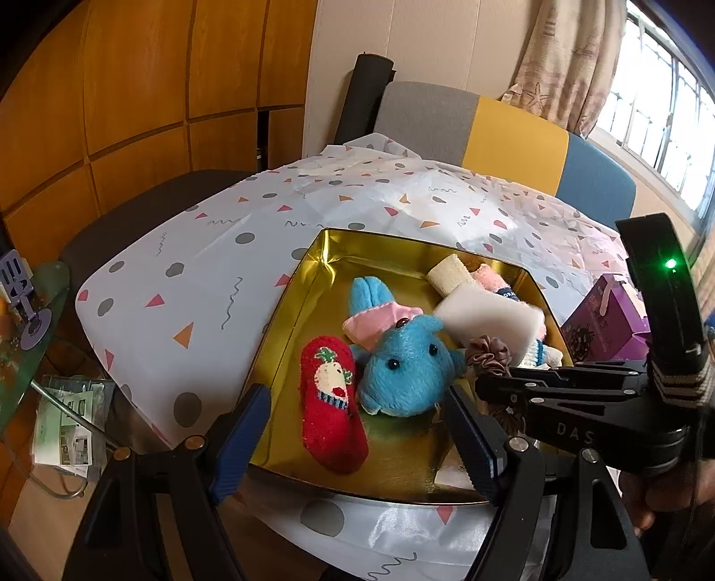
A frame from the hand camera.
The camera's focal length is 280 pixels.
Q: I'm trying to figure out if the red plush at [331, 402] or the gold tray at [286, 313] is closer to the camera. Which?
A: The red plush.
Q: Need to know the nearer one: point [496, 174] or the blue bunny at [402, 363].
A: The blue bunny at [402, 363].
Q: the depth at point [320, 104]?
A: 116.7 cm.
